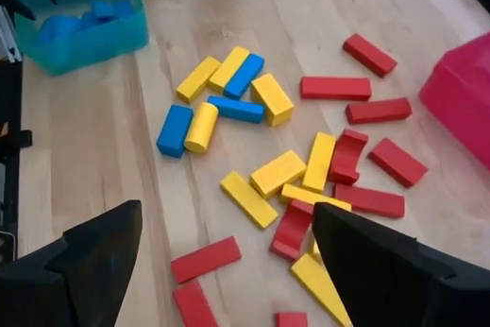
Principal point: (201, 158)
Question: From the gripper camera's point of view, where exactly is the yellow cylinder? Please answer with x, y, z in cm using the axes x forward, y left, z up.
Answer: (39.8, -0.6, 6.0)

